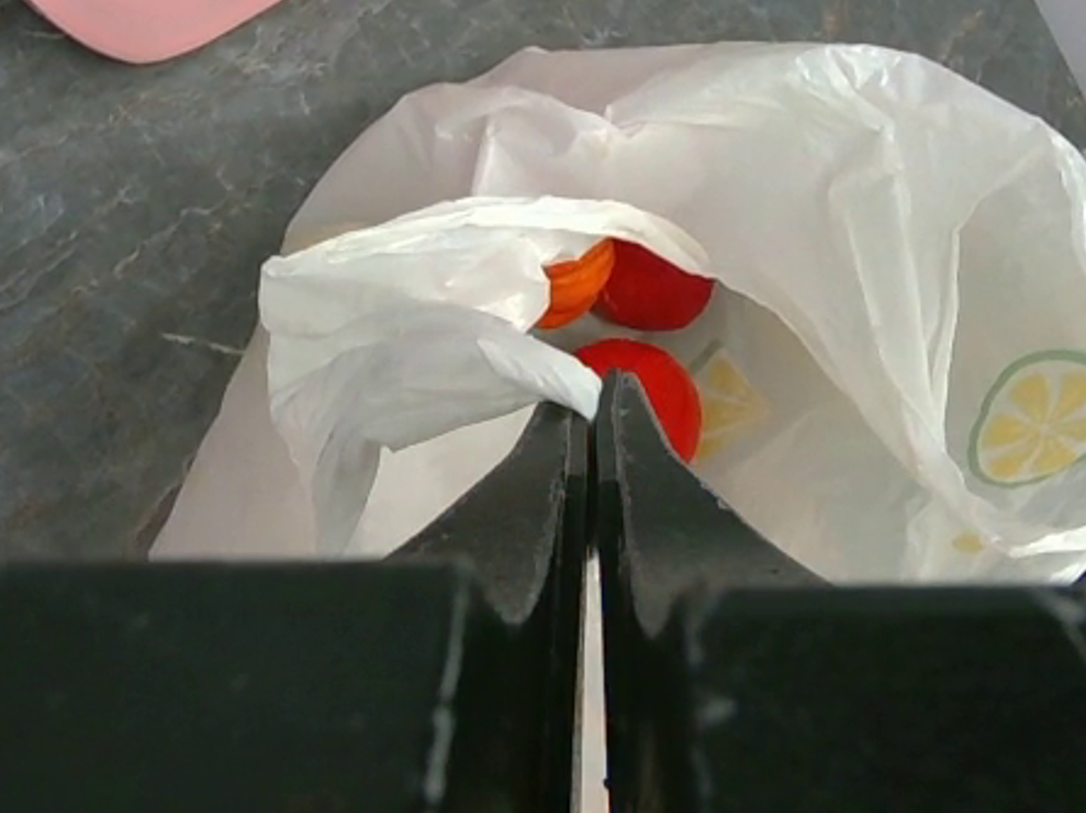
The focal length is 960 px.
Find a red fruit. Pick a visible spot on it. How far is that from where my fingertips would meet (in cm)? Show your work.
Where the fingertips would meet: at (594, 393), depth ≈ 14.9 cm
Red fruit: at (670, 390), depth ≈ 45.0 cm
Ahead = object depth - fingertip depth = 45.0 - 14.9 = 30.1 cm
Right of the fingertips ≈ 3.2 cm
Down from the fingertips ≈ 3.7 cm
Straight-line distance = √(ahead² + right² + down²) = √(30.1² + 3.2² + 3.7²) = 30.5 cm
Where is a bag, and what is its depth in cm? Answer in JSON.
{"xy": [984, 264], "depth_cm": 32.9}
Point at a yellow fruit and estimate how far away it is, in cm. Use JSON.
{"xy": [1038, 427], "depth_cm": 32.6}
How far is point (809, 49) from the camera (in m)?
0.329
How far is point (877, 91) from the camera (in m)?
0.323
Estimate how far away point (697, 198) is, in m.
0.350
